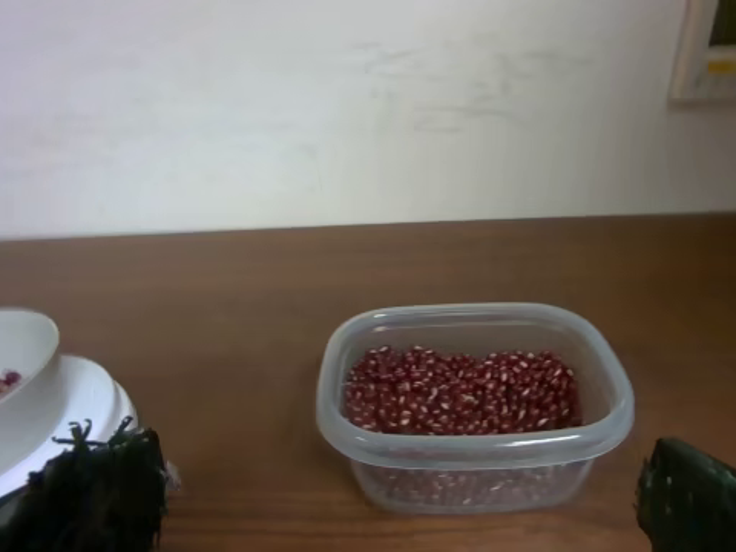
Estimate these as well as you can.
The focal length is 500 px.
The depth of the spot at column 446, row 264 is 52.2 centimetres.
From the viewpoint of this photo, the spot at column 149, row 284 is 53.0 centimetres away.
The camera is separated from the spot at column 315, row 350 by 41.2 centimetres.
